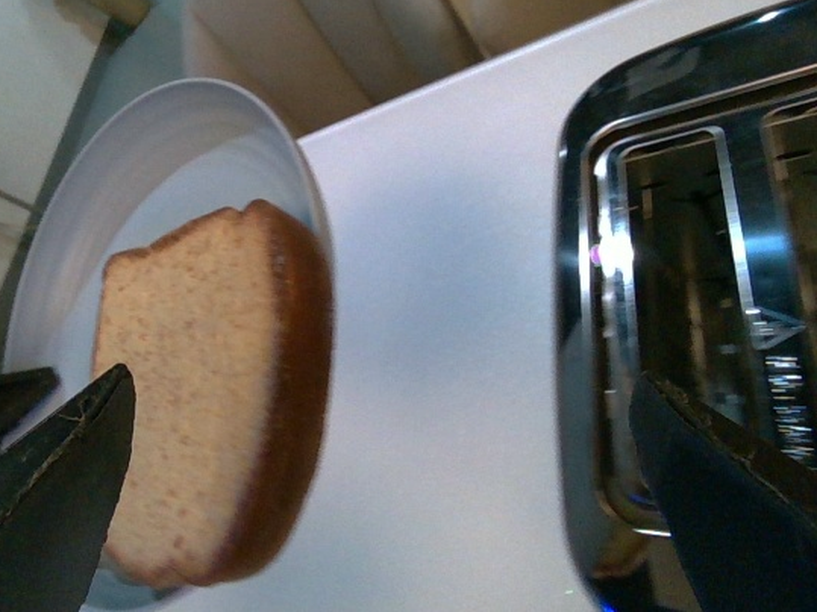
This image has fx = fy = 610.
If I wanted my jaws lined up with the bread near 212,387, how far would I slide sideways, in meters? Reply in plain English.
Answer:
The lateral move that lines the hand up with the bread near 212,387 is 0.044 m left.
From the camera, how far is the bread near 212,387, in meters? Reply in plain English.
Answer:
Relative to the camera, the bread near 212,387 sits at a depth of 0.184 m.
